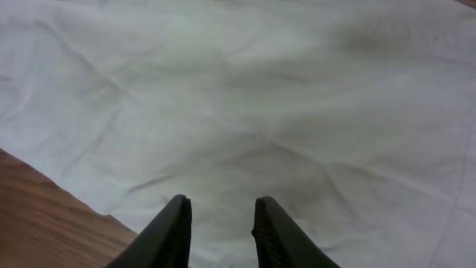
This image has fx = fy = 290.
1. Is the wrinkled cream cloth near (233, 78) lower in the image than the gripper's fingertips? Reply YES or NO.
NO
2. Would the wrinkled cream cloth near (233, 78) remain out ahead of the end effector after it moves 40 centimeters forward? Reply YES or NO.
NO
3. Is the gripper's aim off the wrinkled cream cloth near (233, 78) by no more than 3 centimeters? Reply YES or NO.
YES
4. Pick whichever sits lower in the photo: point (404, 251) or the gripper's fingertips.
point (404, 251)
